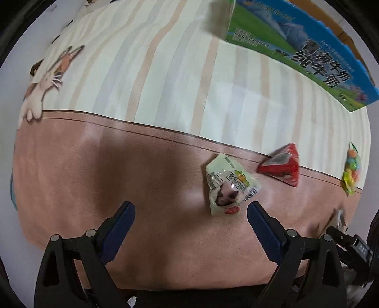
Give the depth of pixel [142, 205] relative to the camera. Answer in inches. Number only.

7

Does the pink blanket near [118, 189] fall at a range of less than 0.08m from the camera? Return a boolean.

false

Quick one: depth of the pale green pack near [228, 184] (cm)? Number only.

16

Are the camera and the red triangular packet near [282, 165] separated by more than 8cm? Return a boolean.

true

